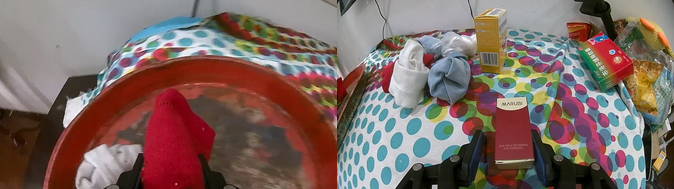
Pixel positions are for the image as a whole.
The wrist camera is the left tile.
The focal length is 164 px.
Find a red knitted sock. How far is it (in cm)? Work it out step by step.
Pixel: (174, 144)
Edges: (143, 165), (203, 172)
Apparent size = sqrt((203 - 143)^2 + (172 - 165)^2) = 60 px
True size: about 3.3 cm
Distance = focal length * true size / apparent size = 164 * 3.3 / 60 = 9.0 cm
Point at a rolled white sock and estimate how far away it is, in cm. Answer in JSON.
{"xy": [104, 170], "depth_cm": 13.4}
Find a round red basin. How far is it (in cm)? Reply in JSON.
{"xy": [227, 66], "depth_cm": 19.1}
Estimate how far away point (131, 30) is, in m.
0.358
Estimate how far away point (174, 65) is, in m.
0.200
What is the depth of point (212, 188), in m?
0.076
